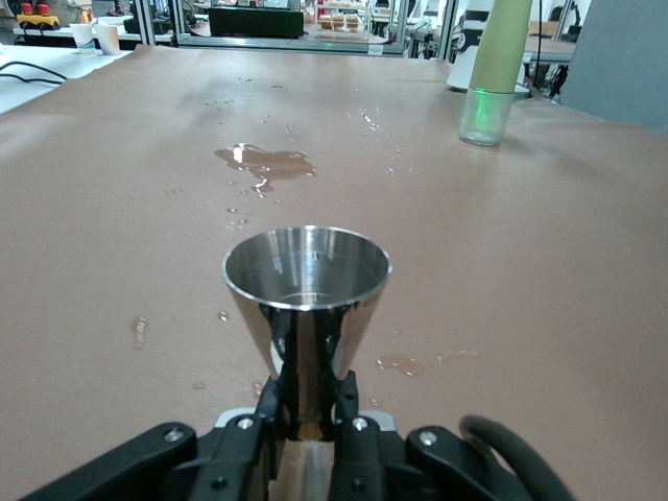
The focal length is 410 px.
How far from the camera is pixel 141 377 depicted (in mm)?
234

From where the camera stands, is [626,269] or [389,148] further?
[389,148]

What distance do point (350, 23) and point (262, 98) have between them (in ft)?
5.812

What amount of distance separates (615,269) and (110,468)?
16.09 inches

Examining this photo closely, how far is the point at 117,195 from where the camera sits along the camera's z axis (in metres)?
0.434

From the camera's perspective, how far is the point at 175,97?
2.764ft

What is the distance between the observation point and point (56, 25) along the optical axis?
1.921 m

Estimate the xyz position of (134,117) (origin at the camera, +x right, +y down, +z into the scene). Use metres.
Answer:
(-0.354, -0.240, 0.700)

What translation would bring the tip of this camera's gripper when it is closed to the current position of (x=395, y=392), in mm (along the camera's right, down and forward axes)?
(44, 18, 71)

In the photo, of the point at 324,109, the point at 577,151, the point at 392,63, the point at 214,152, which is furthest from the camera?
the point at 392,63

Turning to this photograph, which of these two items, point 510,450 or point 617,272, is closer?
point 510,450

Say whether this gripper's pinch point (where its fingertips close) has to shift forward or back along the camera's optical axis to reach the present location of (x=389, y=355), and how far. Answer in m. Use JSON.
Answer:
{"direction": "forward", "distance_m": 0.097}

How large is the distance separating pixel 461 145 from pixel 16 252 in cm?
60.3

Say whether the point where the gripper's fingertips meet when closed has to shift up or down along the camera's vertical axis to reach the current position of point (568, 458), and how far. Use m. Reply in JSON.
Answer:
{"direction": "down", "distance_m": 0.043}

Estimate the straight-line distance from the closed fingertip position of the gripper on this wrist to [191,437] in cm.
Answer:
6.1

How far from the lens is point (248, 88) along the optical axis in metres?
0.959

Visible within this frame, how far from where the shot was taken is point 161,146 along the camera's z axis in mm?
575

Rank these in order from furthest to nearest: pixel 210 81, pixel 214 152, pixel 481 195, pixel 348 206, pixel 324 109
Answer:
1. pixel 210 81
2. pixel 324 109
3. pixel 214 152
4. pixel 481 195
5. pixel 348 206

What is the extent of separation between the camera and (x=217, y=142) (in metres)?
0.604

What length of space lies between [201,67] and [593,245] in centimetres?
116.0

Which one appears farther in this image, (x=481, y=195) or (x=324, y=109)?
(x=324, y=109)

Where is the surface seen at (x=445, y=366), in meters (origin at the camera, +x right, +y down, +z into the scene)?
(0.068, 0.071, 0.255)

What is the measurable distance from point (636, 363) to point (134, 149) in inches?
23.81

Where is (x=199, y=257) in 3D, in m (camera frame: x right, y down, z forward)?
(-0.116, 0.002, 0.342)

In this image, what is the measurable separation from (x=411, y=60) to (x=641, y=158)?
1.161 m

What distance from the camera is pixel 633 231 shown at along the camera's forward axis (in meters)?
0.431

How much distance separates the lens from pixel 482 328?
11.34 inches
